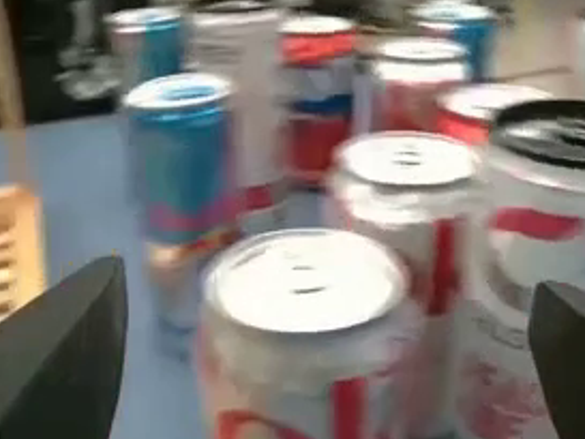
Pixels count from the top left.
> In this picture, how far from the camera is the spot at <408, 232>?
Approx. 24.4cm.
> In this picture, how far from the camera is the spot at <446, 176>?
Approx. 25.2cm.
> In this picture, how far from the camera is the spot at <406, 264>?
Approx. 24.5cm.
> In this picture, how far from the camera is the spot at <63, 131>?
Approx. 66.5cm.
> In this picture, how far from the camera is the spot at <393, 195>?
Approx. 25.1cm.
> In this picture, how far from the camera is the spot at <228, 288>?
Approx. 18.9cm.
